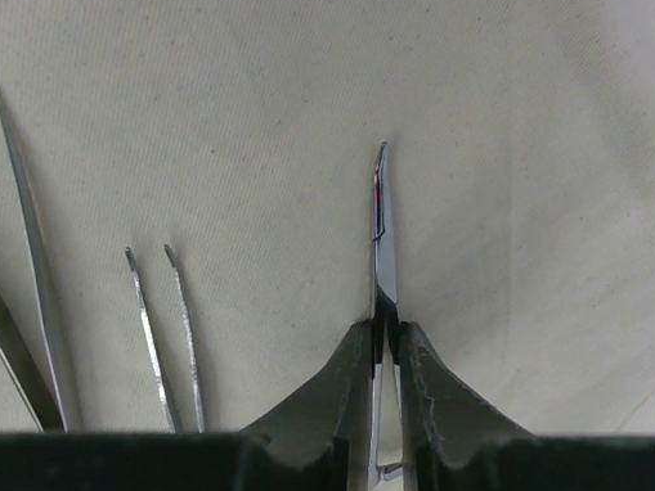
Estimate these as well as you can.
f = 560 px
- cloth pixel: (646, 153)
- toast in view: NO
